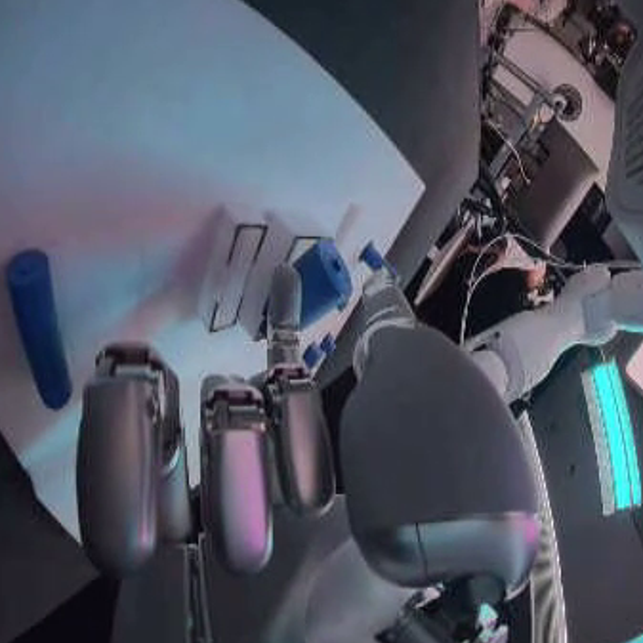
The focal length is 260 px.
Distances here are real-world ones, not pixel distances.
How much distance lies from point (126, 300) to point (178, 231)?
3.3 centimetres

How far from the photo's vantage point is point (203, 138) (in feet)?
0.268

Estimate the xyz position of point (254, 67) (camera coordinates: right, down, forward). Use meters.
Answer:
(-0.025, -0.077, 0.078)

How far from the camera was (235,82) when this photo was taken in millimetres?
77

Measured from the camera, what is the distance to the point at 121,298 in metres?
0.089

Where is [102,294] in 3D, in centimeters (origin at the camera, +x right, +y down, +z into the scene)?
(-8.7, -1.0, 8.0)

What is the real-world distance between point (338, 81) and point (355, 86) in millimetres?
16

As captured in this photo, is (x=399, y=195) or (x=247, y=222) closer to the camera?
(x=247, y=222)

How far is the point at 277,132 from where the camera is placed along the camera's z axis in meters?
0.106

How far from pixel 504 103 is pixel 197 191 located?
2105mm

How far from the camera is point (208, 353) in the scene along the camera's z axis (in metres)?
0.165

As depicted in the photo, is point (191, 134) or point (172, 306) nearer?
point (191, 134)

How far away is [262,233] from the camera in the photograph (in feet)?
0.397

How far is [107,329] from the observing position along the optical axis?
8.9 cm

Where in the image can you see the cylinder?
[37,325]

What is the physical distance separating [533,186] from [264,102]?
5.267ft

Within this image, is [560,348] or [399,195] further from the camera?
[560,348]

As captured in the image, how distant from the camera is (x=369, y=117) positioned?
14.5 cm
